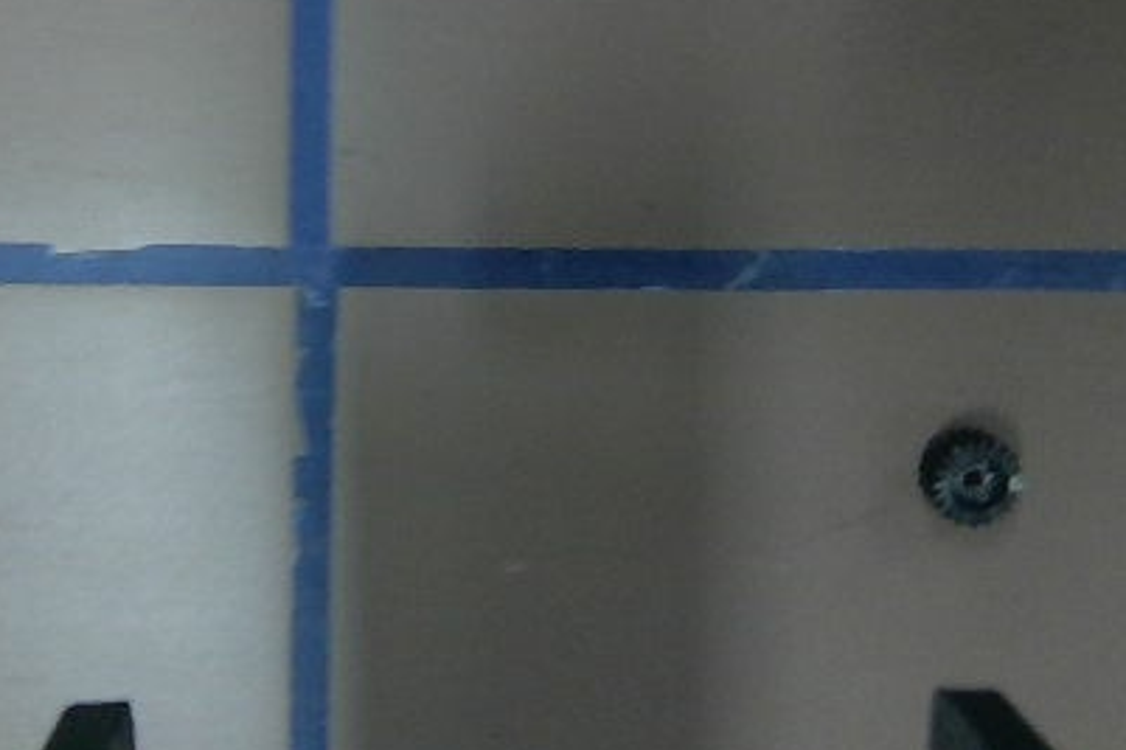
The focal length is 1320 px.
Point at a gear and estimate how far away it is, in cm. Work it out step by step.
Pixel: (972, 487)
Edge pixels: (934, 438), (1005, 510)
Size in the image = √((1005 − 934)² + (510 − 438)²) = 101 px
True size ≈ 2.6 cm
Distance = focal length × true size / size in the image = 1320 × 2.6 / 101 = 34.0 cm
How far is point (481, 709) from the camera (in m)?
0.339
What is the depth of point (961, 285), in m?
0.316
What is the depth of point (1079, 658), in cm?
33.3
